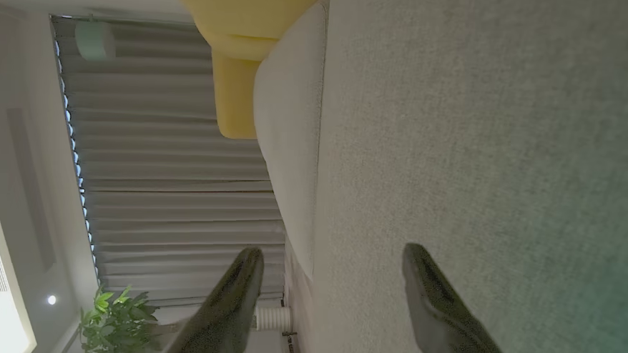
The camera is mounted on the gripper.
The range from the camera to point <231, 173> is 3902 mm.
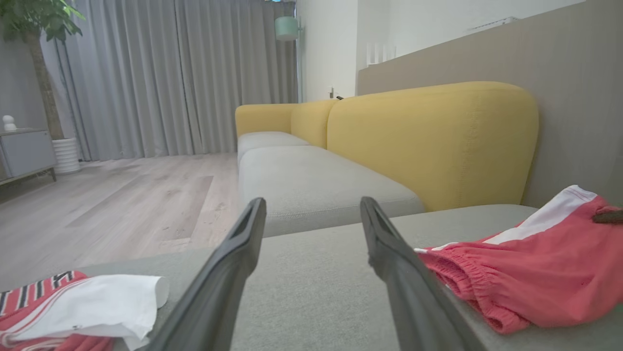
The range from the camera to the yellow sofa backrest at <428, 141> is 785 mm.
